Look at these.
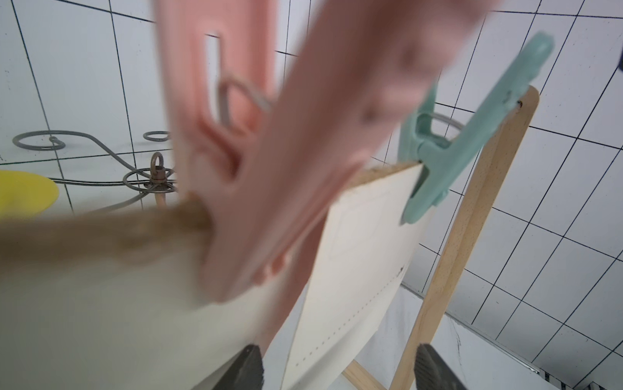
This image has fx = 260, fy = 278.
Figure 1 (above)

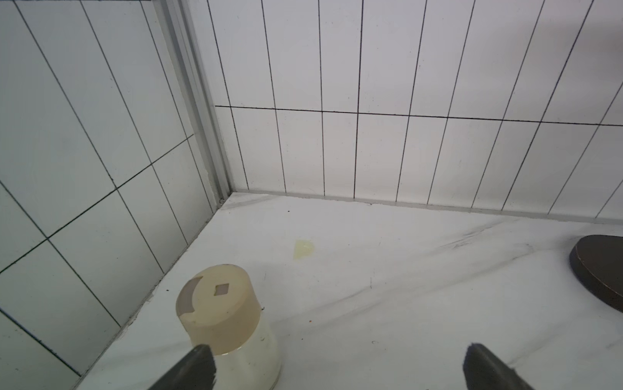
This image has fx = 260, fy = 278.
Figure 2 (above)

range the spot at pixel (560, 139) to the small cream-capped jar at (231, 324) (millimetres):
478
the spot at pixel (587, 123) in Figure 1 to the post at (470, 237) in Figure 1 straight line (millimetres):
367
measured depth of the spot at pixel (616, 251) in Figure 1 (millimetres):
402
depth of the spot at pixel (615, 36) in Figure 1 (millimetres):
366
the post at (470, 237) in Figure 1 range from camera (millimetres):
252
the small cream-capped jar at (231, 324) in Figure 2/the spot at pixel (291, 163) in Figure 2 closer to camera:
small cream-capped jar at (231, 324) in Figure 2
